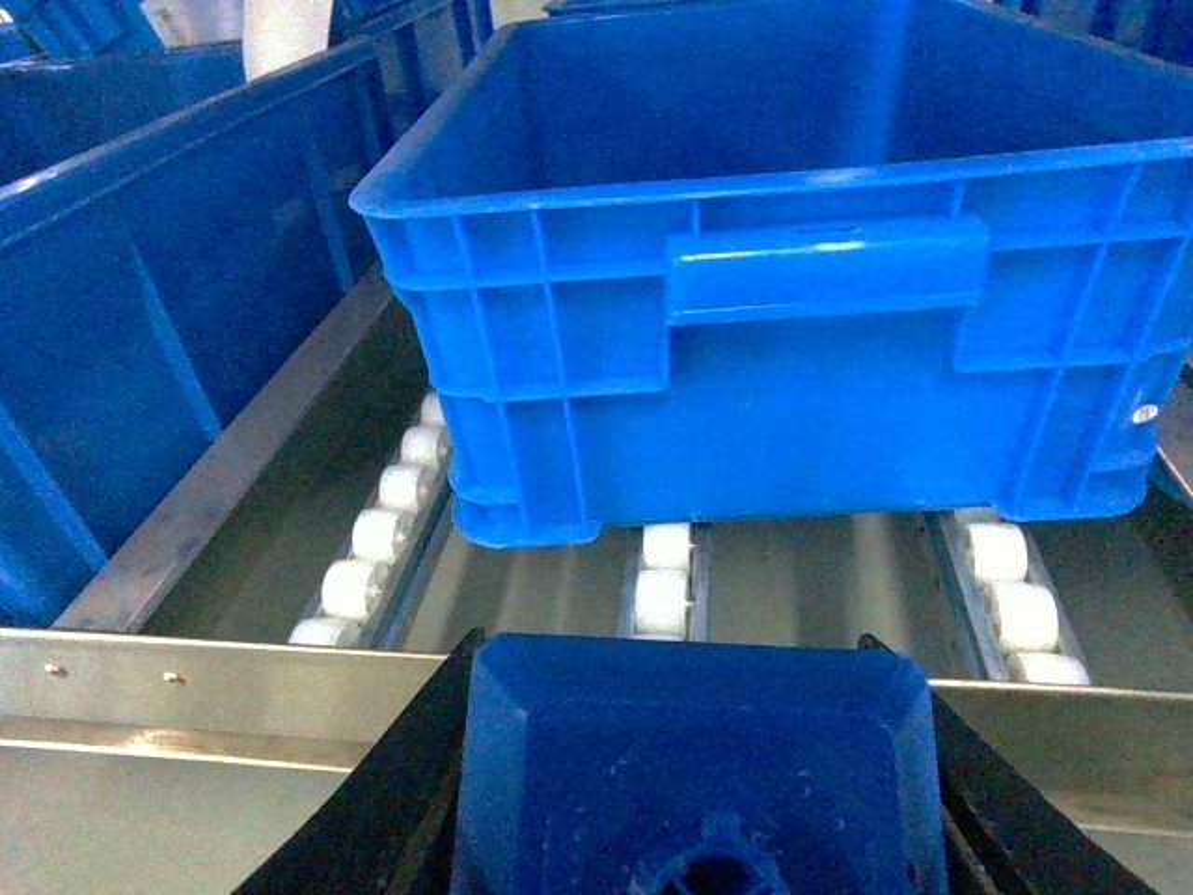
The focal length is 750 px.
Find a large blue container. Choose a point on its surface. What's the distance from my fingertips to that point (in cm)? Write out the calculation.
Where the fingertips would meet: at (677, 634), depth ~ 10.0 cm
Large blue container: at (636, 765), depth ~ 6.2 cm
Forward = object depth - fingertip depth = 6.2 - 10.0 = -3.8 cm
Right of the fingertips ~ -0.7 cm
Down from the fingertips ~ 0.2 cm
Total distance = sqrt(forward**2 + right**2 + down**2) = sqrt((-3.8)**2 + (-0.7)**2 + 0.2**2) = 3.9 cm
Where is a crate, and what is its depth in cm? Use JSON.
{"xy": [739, 260], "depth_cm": 23.8}
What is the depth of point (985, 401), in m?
0.289
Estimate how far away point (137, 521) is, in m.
0.362
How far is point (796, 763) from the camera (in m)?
0.063
